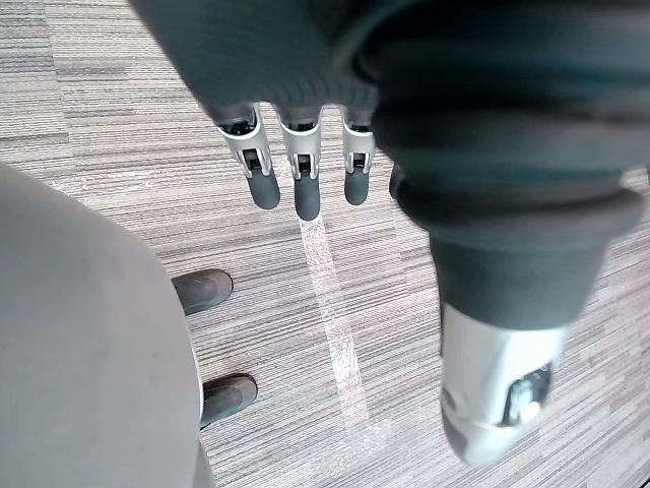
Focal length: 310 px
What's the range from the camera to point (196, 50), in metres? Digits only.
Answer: 0.065
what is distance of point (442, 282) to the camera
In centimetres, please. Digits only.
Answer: 6.2
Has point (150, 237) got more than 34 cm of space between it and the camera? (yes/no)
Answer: Yes.
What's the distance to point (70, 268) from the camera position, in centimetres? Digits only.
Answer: 13.9
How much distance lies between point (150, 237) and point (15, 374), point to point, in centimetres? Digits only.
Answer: 43.5
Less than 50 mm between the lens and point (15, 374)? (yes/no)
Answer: No.
